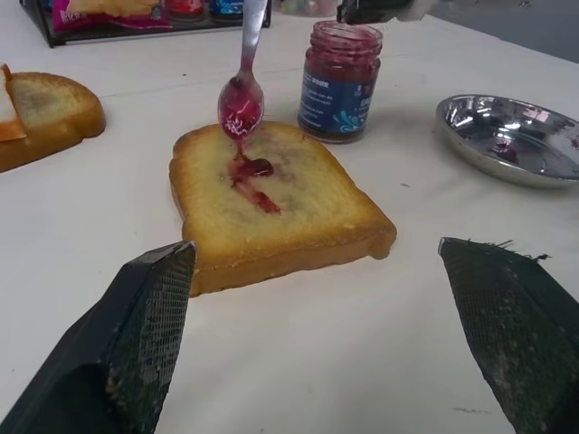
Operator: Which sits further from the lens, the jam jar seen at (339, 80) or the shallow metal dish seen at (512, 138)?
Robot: shallow metal dish
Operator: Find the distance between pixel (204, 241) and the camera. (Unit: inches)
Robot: 7
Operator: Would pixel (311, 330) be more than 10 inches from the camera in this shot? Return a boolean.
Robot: false
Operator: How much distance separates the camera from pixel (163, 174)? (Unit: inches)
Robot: 9
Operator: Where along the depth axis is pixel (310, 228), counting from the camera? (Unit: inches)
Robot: 7
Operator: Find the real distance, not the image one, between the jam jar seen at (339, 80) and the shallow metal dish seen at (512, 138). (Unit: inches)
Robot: 7
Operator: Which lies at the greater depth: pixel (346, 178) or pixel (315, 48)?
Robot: pixel (315, 48)
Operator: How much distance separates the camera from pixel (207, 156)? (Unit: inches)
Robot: 9
